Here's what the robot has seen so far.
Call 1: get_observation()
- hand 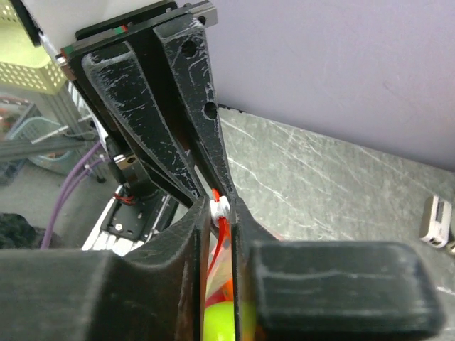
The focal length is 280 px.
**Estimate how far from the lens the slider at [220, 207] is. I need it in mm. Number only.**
149

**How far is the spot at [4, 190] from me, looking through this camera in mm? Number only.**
1311

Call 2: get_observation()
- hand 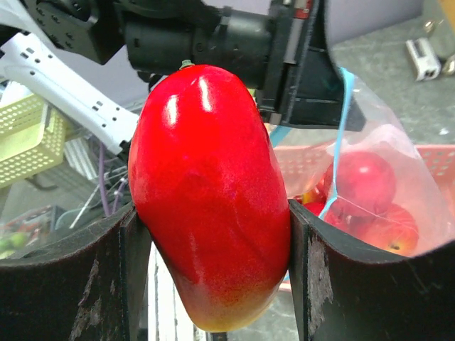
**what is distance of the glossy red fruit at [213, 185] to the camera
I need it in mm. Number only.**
102

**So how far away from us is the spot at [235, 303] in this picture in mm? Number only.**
117

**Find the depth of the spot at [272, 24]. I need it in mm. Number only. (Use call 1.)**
505

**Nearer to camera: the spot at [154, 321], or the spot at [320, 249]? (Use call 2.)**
spot at [320, 249]

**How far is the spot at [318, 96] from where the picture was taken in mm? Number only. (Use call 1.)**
601

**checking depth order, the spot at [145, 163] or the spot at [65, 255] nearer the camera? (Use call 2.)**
spot at [65, 255]

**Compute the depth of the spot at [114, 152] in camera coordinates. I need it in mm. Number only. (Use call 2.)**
439

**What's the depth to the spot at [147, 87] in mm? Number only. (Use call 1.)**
127

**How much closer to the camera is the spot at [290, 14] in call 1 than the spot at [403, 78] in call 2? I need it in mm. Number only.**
79

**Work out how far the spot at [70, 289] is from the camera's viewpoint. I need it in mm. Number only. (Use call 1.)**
32

